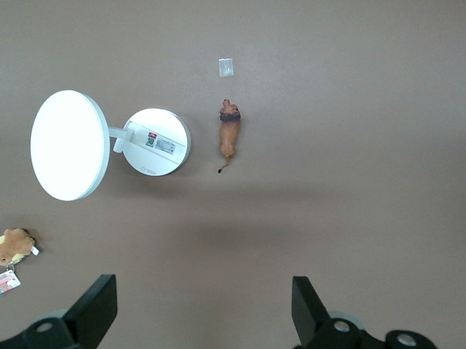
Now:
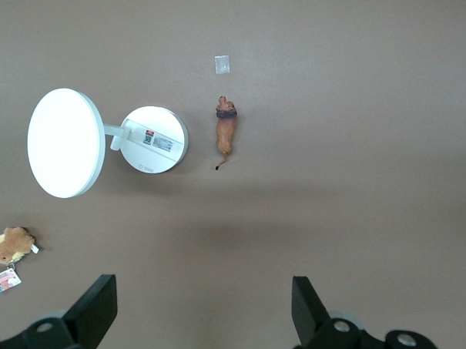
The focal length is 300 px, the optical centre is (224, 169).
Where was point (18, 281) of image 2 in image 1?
[18, 283]
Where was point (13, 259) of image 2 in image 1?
[13, 260]
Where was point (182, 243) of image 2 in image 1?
[184, 246]
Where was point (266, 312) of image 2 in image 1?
[267, 316]
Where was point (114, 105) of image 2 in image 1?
[117, 106]
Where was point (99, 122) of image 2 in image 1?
[104, 125]
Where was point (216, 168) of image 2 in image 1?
[219, 171]
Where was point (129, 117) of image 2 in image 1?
[131, 119]
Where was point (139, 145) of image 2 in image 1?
[141, 147]
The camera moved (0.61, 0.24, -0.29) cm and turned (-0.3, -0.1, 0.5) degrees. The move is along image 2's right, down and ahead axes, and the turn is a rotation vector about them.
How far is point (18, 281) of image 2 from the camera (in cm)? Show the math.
Match in image 1: (18, 283)
Lens distortion: small
With the camera's turn undone = (18, 283) rotated by (0.3, 0.1, -0.5) degrees = (20, 283)
Disparity in x = 20 - 18 = 2 px, too small to triangulate
Estimated depth ≈ 61.6 cm
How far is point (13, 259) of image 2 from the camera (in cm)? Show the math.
Match in image 1: (13, 260)
Lens distortion: small
With the camera's turn undone = (13, 260) rotated by (0.3, 0.1, -0.5) degrees = (15, 260)
Disparity in x = 15 - 13 = 2 px, too small to triangulate
Estimated depth ≈ 57.9 cm
